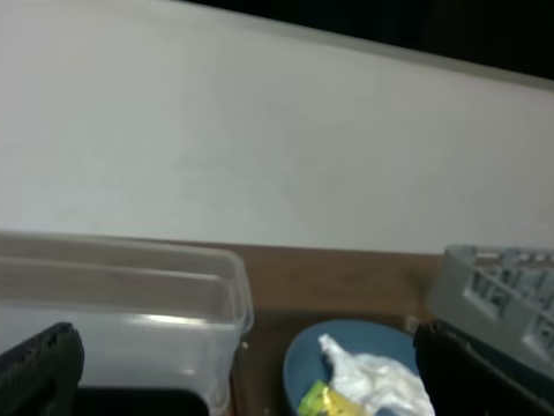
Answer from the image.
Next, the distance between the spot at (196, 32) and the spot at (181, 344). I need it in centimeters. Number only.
43.2
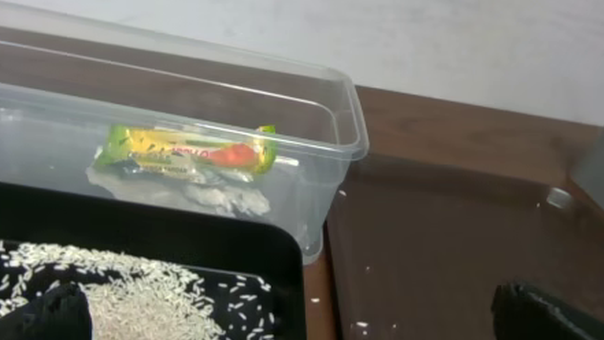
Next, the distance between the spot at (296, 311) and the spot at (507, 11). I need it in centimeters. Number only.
53.1
